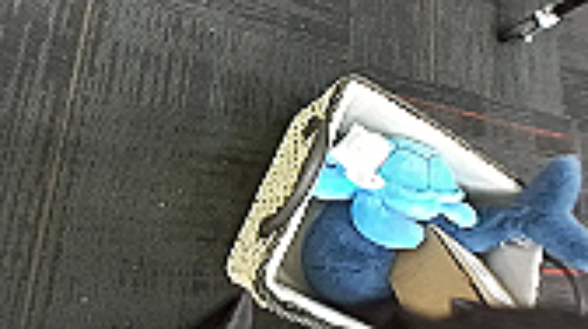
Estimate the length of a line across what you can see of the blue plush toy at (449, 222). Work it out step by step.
Real size: about 33.3 cm
Edge pixels: (316, 222), (575, 222)
Apparent size = 575 - 316 = 259 px
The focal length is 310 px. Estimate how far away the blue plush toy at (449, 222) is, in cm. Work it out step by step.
Depth = focal length * real size / apparent size = 310 * 33.3 / 259 = 39.9 cm
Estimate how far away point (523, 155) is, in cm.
72.1
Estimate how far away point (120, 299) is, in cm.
41.0
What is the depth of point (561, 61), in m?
0.820
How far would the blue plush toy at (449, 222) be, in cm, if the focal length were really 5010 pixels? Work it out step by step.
Depth = focal length * real size / apparent size = 5010 * 33.3 / 259 = 644.1 cm
